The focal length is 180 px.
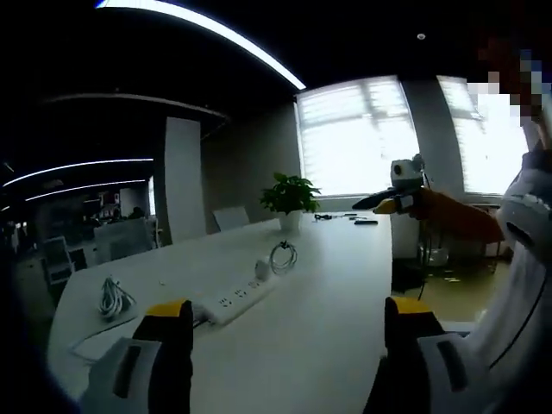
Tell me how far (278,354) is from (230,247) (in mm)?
700

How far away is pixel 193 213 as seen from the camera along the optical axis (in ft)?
9.251

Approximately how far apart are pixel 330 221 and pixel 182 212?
2.379 m

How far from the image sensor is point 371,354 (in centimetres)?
17.6

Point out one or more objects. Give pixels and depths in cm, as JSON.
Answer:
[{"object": "small white charger", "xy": [260, 271], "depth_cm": 40.4}, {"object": "white desk", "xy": [328, 293], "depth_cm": 36.9}, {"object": "potted plant", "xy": [289, 195], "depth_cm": 107.7}, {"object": "white power strip", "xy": [231, 302], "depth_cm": 32.0}]

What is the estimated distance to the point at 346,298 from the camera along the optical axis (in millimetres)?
337

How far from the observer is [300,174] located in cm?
265.9

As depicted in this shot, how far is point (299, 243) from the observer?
82.3cm

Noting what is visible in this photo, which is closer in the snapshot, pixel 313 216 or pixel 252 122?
pixel 313 216

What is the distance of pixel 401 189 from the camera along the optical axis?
350mm

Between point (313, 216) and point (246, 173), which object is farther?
point (246, 173)

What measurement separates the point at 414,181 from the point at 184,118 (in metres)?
3.332

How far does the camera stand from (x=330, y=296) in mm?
358

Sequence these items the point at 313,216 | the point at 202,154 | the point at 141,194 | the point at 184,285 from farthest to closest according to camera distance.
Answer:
the point at 141,194 > the point at 202,154 > the point at 313,216 > the point at 184,285

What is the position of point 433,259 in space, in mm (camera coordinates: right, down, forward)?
(1824, 508, 1638)

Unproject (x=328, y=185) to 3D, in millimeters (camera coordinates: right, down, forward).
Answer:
(635, -457, 2560)

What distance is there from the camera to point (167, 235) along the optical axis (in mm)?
2538

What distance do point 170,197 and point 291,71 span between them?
2.488 metres
